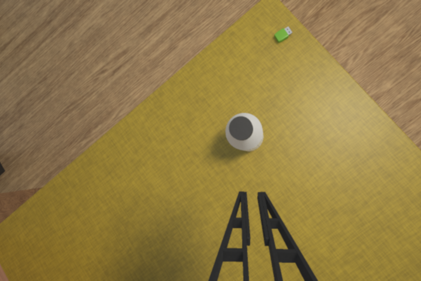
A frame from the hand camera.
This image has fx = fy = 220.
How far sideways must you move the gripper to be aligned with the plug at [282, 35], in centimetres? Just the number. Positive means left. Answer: -7.3
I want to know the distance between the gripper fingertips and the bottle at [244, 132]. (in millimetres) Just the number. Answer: 137
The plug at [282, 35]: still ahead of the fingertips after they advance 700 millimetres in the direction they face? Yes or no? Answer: no
